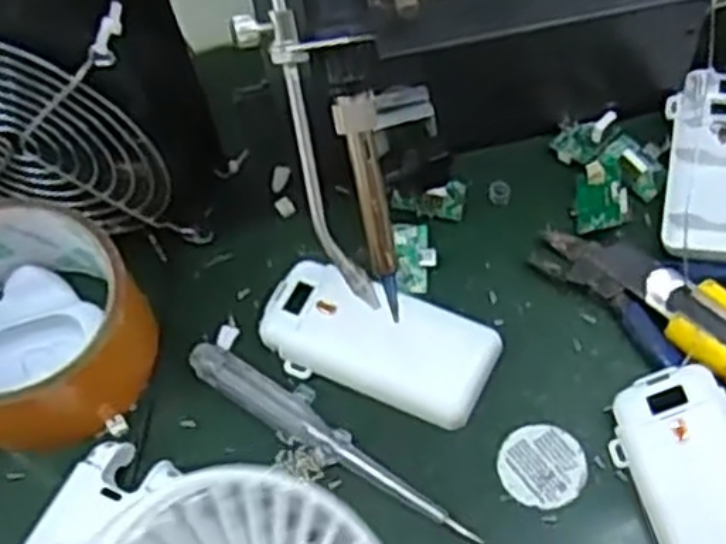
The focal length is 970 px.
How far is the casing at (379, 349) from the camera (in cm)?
38.8
